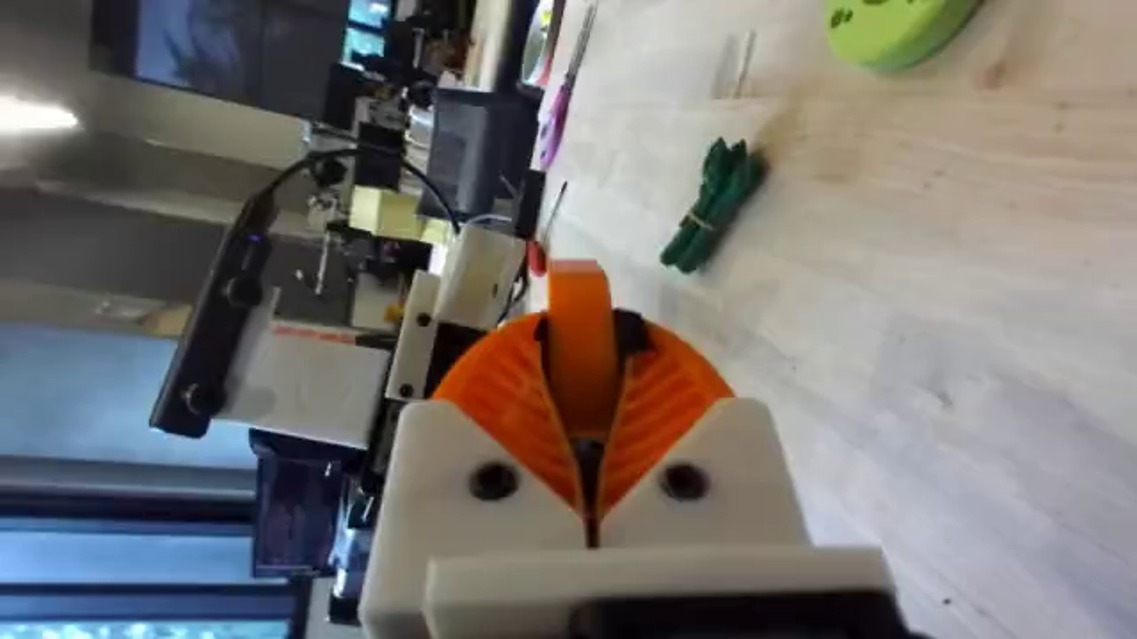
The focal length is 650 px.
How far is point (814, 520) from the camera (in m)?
0.306
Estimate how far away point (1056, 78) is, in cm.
23.6
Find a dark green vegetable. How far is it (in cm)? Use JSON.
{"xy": [713, 203], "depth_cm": 41.2}
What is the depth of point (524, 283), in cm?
91.3
